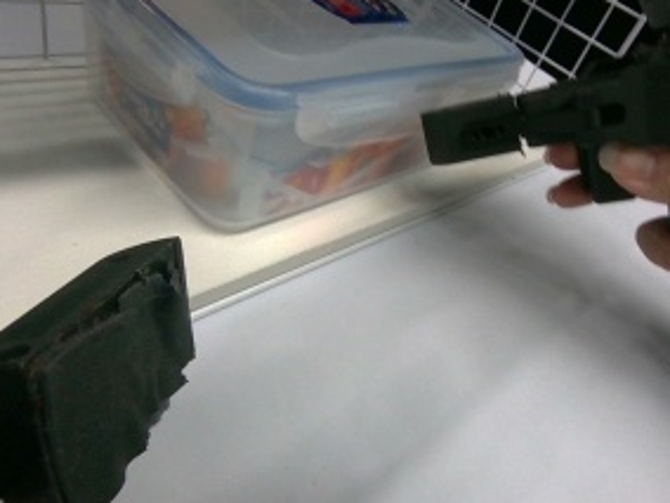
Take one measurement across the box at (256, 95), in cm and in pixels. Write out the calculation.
Actual size ~ 18.2 cm
Edges: (97, 95), (487, 95)
Size in the image = 487 - 97 = 390 px
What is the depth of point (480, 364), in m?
0.219
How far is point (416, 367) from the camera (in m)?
0.206
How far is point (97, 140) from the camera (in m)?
0.214
